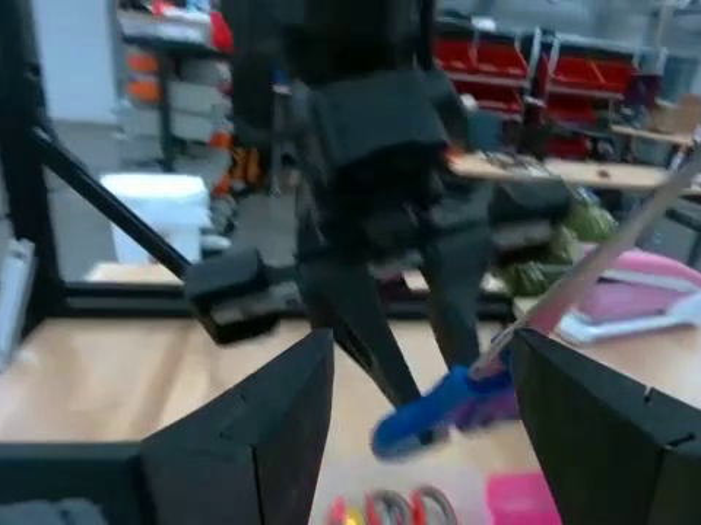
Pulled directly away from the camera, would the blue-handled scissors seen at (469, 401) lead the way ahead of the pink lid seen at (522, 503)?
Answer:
no
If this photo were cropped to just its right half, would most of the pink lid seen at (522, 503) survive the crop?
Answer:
yes
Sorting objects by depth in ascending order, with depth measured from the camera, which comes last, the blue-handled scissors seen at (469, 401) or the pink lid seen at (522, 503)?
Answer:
the pink lid
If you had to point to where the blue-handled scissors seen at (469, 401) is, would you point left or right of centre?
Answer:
right
